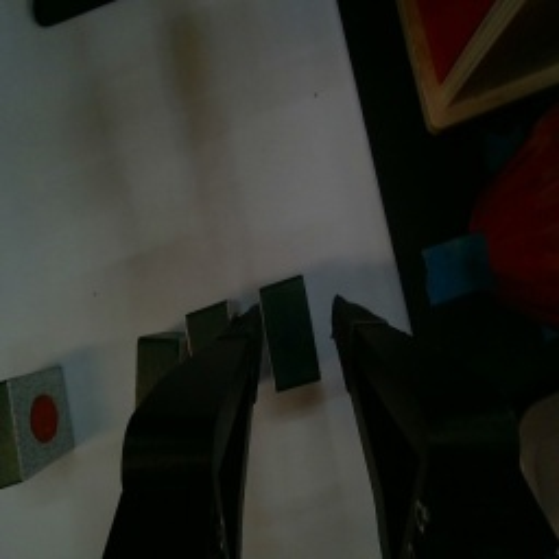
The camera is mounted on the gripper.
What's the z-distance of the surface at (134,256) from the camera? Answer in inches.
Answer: Roughly 7.8 in.
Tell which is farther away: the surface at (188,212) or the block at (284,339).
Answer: The surface at (188,212).
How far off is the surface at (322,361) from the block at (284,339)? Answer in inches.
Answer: Roughly 2.0 in.
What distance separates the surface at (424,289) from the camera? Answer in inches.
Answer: Roughly 7.4 in.
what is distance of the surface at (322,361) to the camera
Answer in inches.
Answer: Roughly 7.4 in.
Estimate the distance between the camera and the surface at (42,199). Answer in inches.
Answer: Roughly 7.9 in.
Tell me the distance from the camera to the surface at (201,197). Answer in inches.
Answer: Roughly 7.7 in.
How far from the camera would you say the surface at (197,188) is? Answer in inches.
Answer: Roughly 7.8 in.
